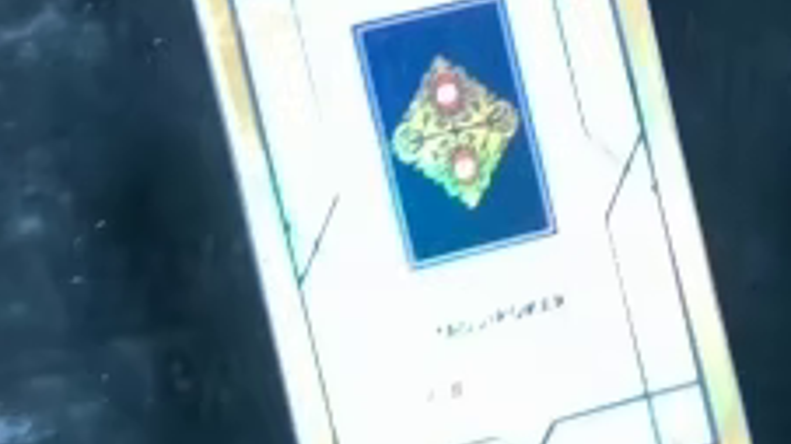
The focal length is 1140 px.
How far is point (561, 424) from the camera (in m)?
0.156
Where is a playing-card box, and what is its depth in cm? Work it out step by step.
Position in the image: (460, 180)
Opposite edges: (252, 237), (675, 139)
Size in the image = sqrt((675 - 252)^2 + (237 - 139)^2) = 434 px
Actual size ≈ 6.2 cm
Depth = focal length * actual size / size in the image = 1140 * 6.2 / 434 = 16.3 cm
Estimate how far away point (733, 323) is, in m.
0.170
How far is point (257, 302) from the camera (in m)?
0.163
